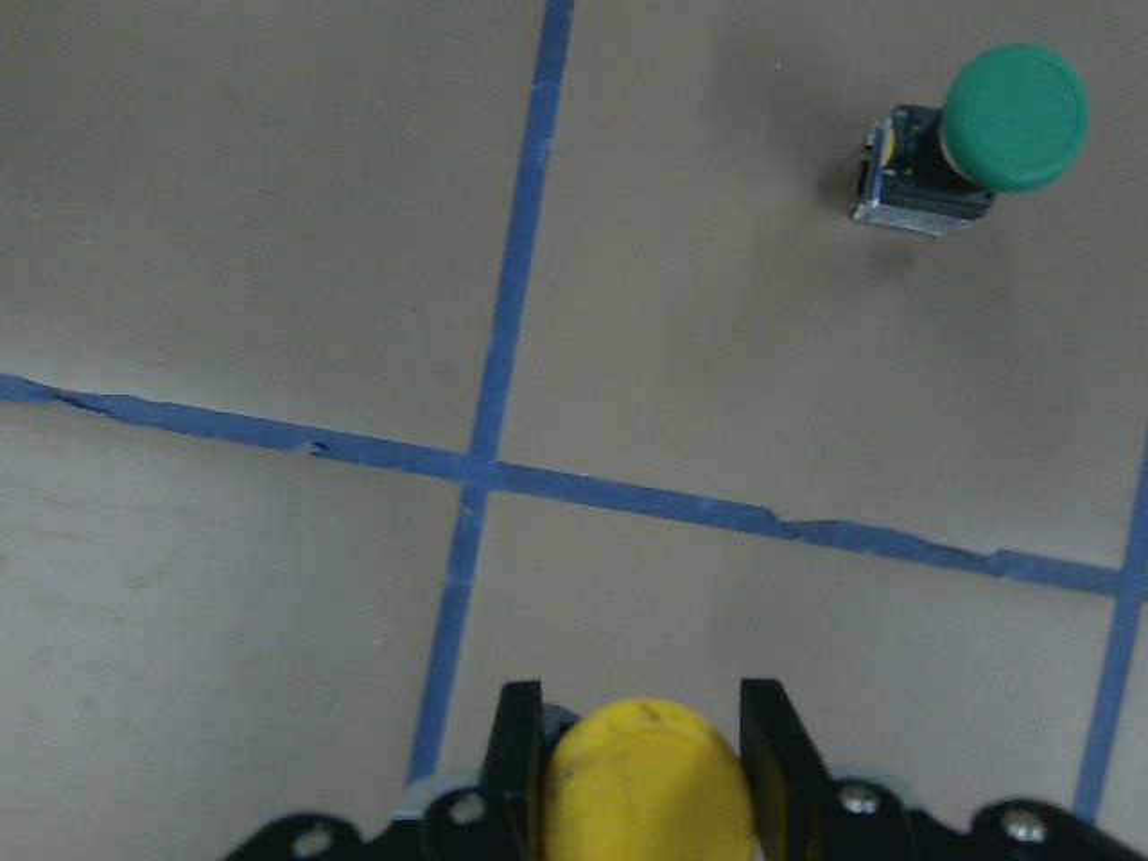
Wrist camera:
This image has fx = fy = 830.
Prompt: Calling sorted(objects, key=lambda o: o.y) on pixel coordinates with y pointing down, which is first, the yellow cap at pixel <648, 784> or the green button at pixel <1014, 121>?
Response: the green button

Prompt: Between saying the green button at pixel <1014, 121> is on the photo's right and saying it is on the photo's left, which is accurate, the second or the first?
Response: the first

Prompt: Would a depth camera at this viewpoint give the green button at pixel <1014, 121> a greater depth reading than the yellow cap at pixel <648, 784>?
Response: yes

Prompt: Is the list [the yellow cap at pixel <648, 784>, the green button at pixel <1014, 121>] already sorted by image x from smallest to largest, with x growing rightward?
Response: yes

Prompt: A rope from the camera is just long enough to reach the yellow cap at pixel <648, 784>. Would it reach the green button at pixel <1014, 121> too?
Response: no

